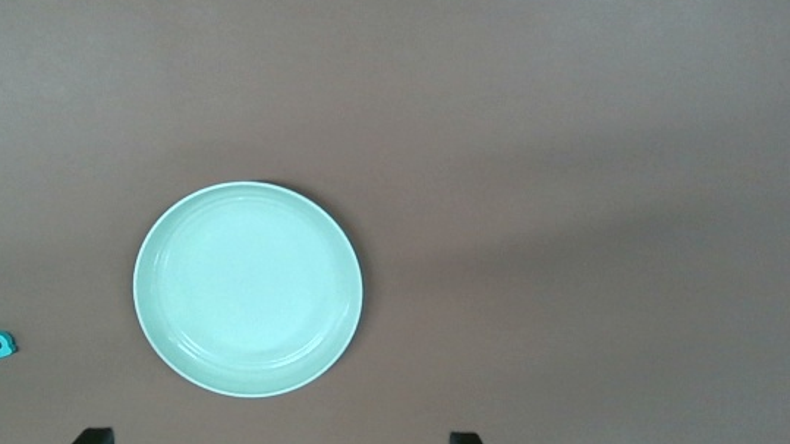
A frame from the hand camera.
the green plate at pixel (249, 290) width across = 19.9 centimeters.
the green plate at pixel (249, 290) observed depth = 51.4 centimeters.
